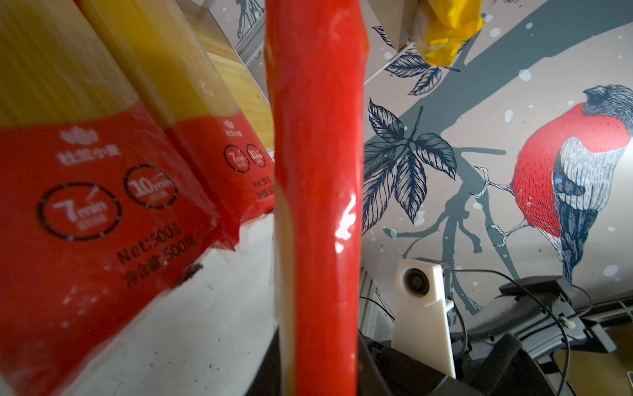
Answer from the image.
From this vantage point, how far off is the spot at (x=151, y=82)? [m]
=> 0.133 metres
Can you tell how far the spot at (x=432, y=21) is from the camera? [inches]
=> 6.1 inches
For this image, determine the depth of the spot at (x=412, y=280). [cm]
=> 19.6 centimetres
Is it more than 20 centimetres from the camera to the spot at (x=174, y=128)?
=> no
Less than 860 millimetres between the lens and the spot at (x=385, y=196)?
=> yes
